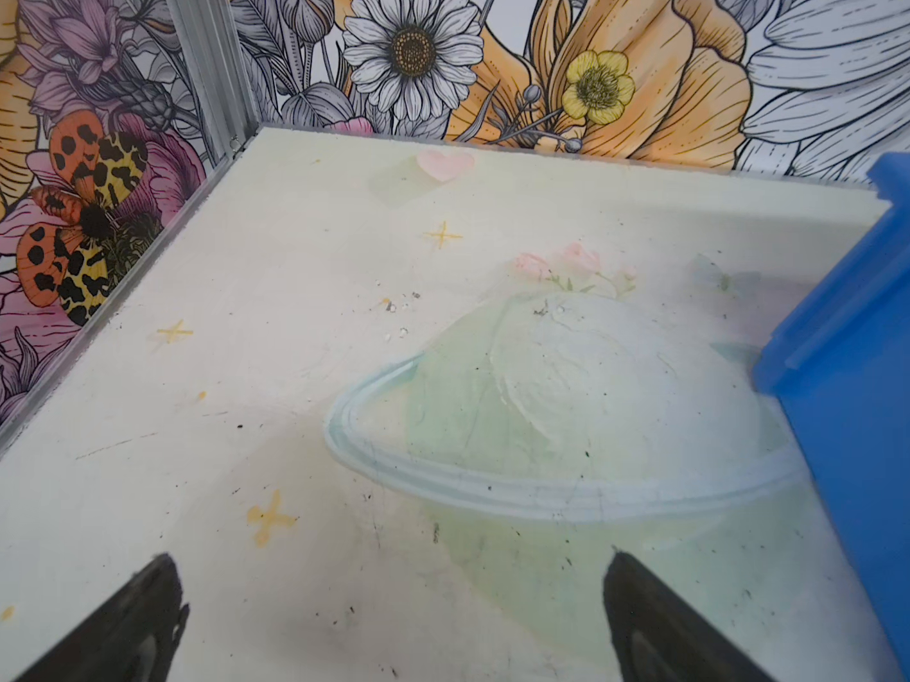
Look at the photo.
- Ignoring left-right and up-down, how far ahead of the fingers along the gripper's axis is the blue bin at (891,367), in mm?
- around 86 mm
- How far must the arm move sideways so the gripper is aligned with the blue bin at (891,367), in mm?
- right: 200 mm
